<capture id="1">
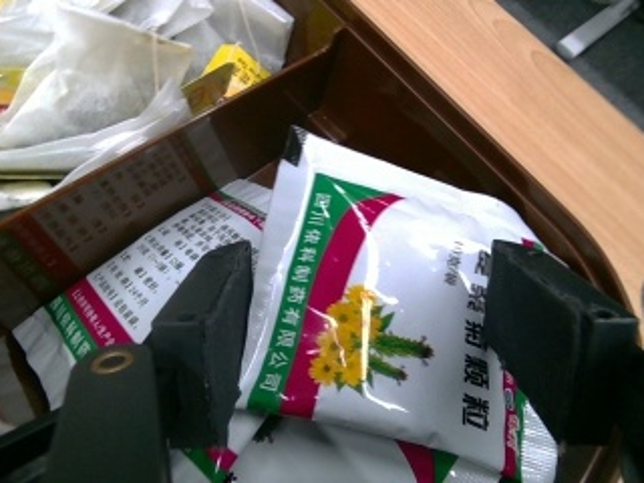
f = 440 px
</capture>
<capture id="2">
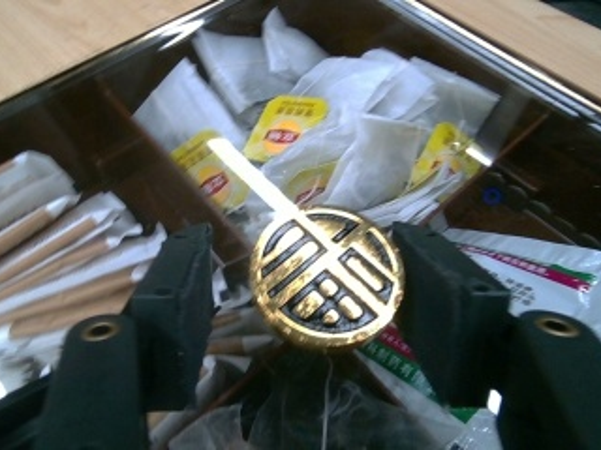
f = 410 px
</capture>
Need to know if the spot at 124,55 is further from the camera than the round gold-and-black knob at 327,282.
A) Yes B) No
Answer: A
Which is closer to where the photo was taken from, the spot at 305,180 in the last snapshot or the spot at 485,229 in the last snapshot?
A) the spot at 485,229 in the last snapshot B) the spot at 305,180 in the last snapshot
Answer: B
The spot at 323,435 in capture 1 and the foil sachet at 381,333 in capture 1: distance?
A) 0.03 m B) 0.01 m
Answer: A
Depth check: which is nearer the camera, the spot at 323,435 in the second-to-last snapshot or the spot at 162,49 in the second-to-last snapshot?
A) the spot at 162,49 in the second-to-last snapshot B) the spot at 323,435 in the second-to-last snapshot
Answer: B
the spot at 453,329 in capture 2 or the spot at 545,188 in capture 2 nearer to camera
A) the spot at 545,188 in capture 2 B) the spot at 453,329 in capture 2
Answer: B
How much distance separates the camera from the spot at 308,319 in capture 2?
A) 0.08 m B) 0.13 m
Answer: A
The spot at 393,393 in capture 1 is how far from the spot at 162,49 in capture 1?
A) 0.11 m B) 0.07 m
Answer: A
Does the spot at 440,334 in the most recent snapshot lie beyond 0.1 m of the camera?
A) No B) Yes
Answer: A
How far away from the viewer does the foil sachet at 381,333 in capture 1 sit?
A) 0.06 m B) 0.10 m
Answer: B
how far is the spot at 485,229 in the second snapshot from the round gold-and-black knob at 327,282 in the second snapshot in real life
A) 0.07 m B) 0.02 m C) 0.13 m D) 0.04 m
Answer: C
